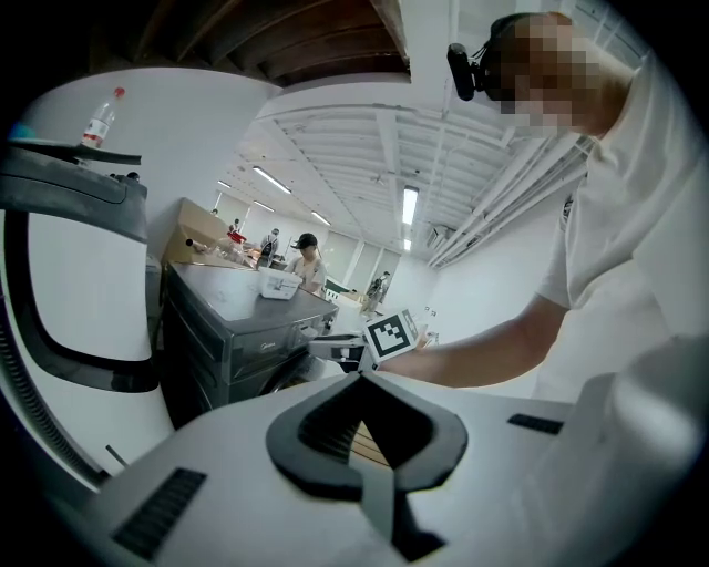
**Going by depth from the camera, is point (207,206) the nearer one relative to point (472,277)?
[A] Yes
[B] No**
A

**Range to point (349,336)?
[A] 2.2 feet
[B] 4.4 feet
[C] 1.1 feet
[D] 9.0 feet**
C

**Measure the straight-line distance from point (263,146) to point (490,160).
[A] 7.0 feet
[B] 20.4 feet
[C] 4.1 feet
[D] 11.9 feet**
D

